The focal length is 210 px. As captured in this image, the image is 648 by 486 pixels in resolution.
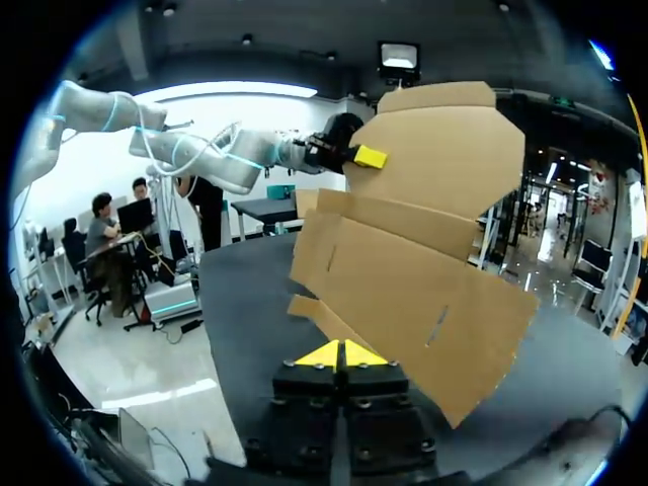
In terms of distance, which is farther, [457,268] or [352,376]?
[457,268]

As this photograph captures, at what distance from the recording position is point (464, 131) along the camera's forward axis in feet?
0.555

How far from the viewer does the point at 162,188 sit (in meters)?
1.294

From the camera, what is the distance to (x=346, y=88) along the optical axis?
2.853 m

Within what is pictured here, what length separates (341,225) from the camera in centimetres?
30.7

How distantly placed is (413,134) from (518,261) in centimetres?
378.7

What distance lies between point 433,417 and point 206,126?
3442 mm

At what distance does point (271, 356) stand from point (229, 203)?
112.05 inches

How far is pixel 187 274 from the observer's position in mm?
1379

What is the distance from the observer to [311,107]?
9.600ft

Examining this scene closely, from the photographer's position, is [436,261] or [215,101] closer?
[436,261]

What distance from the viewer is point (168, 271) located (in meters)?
1.211

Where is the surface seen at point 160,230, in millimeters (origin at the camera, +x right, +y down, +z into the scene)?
(-1462, -241, 1272)

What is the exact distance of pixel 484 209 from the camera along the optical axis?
156mm

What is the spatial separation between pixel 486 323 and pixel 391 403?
121 mm

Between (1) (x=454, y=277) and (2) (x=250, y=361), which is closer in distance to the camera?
(1) (x=454, y=277)

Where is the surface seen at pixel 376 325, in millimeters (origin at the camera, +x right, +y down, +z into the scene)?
(43, 75, 232)

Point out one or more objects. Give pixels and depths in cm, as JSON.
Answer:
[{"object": "box", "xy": [425, 274], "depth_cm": 19.4}]
